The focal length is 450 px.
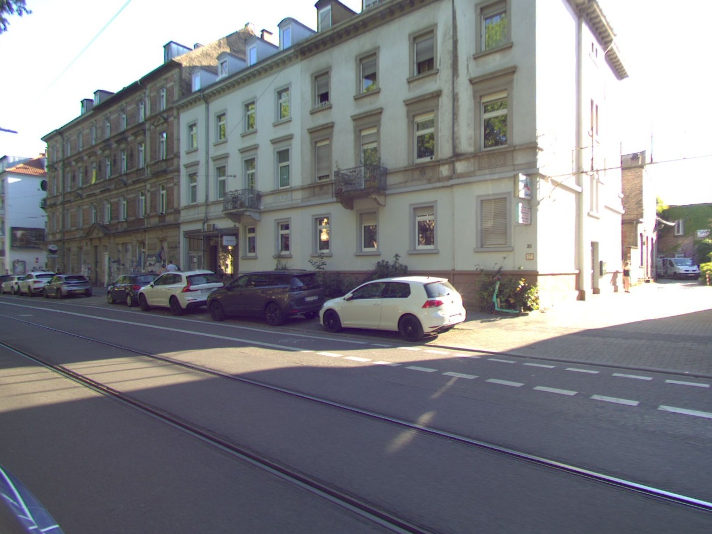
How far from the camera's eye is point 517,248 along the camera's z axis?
15.2 metres

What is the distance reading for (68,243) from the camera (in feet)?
147

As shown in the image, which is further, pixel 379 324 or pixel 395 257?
pixel 395 257

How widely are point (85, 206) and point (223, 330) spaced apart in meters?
37.0

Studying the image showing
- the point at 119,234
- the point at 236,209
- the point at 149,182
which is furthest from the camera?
the point at 119,234

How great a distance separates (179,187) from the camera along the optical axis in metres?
30.5

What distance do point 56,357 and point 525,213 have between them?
13145mm

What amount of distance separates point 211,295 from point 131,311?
19.3 ft

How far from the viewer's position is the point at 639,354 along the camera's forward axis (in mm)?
8183

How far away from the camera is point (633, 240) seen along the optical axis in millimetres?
31317

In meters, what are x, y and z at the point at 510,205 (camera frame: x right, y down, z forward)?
(5.34, -2.06, 15.33)

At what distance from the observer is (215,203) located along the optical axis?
27.7 meters

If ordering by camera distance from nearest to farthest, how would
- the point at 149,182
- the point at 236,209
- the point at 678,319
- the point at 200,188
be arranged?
the point at 678,319
the point at 236,209
the point at 200,188
the point at 149,182

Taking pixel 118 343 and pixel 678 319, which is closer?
pixel 118 343

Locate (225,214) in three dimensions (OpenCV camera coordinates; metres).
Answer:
(-7.29, -2.86, 25.51)

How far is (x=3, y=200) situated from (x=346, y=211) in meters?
62.4

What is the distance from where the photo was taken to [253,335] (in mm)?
11565

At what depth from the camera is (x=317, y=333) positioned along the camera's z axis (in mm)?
12454

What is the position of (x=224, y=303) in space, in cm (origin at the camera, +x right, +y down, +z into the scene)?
(-438, 119, 1521)

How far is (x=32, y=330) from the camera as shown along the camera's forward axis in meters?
12.2

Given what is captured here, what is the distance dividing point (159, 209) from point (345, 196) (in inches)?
738

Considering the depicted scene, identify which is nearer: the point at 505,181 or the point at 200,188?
the point at 505,181

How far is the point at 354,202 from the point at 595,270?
11481 mm
